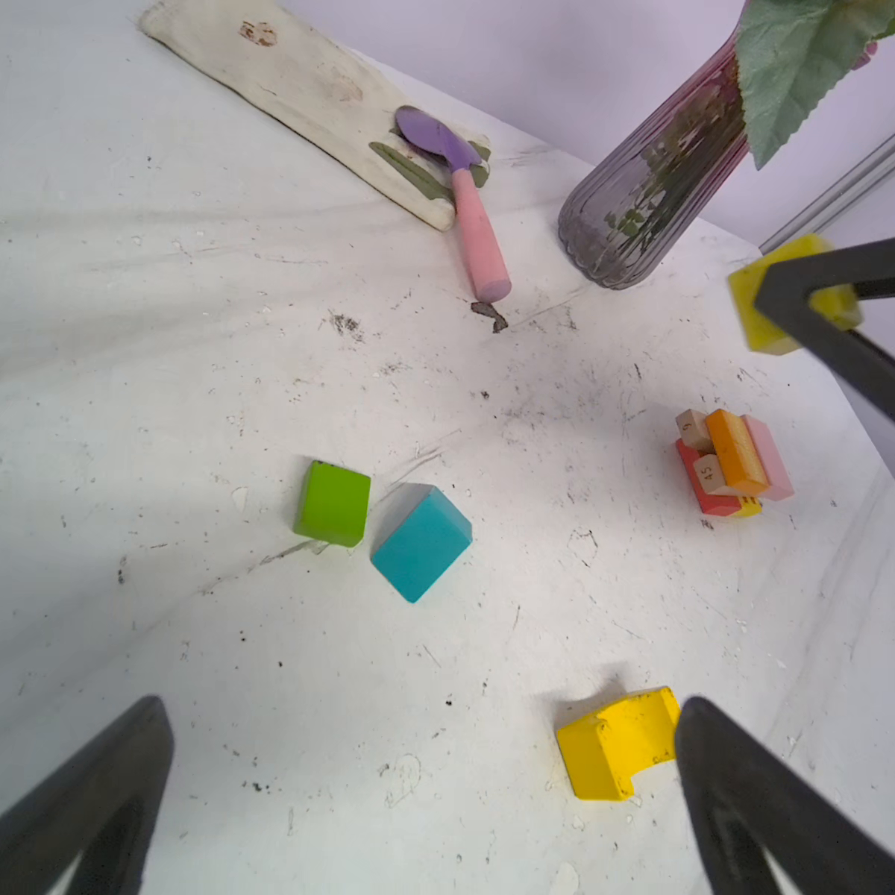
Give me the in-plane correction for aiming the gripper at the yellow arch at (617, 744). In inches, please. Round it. 3 inches right, 5 inches down
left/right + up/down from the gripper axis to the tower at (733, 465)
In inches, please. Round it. 9 inches right, 4 inches down
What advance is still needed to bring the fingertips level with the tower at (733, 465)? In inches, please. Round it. 10 inches
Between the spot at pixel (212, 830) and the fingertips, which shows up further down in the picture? the spot at pixel (212, 830)
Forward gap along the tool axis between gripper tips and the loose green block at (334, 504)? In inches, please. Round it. 5 inches
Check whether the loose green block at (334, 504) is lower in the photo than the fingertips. no
